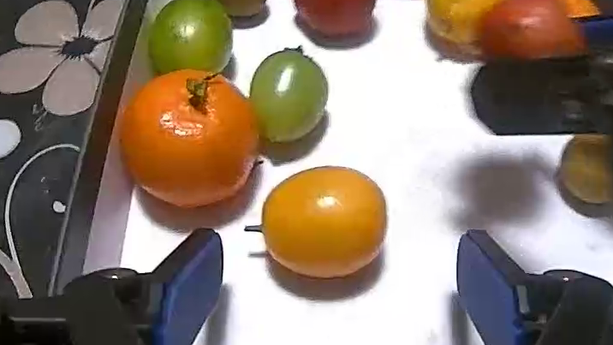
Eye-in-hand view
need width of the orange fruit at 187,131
Measured across, the orange fruit at 187,131 comes to 4 centimeters.

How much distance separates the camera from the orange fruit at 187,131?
As far as I can tell, the orange fruit at 187,131 is 18 centimeters from the camera.

